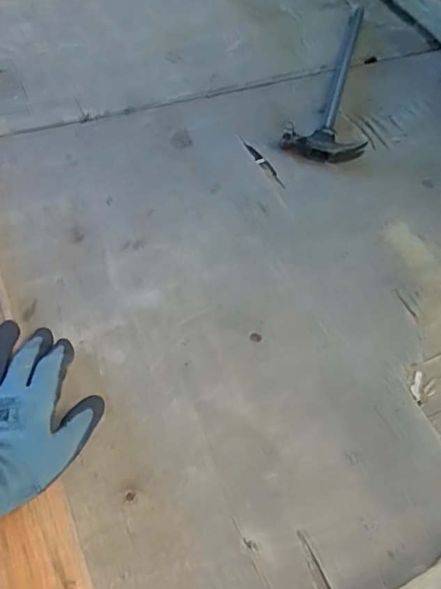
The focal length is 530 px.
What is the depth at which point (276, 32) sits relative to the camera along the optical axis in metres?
0.802

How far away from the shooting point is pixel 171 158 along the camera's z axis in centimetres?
62.2

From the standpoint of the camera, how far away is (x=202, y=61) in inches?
29.51

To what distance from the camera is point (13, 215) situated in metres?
0.552

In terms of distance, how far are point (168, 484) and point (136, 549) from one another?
0.167 ft

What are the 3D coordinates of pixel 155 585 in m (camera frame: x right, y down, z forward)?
(-0.046, 0.207, 0.377)

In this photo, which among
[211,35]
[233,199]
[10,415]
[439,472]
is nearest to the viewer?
[10,415]

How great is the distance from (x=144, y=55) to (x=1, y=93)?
0.207 metres

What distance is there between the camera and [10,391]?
0.402m

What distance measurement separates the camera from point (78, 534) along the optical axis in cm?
38.9

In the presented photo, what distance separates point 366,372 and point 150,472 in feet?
0.706

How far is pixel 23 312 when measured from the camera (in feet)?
1.621

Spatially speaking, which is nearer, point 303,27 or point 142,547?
point 142,547

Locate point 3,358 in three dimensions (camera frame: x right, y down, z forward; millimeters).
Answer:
(-179, 53, 433)

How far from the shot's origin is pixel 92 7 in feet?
2.587

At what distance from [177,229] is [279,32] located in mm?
435

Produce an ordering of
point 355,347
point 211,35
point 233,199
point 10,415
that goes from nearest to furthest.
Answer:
point 10,415, point 355,347, point 233,199, point 211,35

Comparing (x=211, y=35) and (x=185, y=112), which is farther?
(x=211, y=35)

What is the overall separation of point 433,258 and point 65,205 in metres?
0.408

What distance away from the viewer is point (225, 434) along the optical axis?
44.1 centimetres

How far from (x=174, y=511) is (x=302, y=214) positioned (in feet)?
1.136

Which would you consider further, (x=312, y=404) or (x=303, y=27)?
(x=303, y=27)

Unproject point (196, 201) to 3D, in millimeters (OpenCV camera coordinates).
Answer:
(-27, -104, 589)
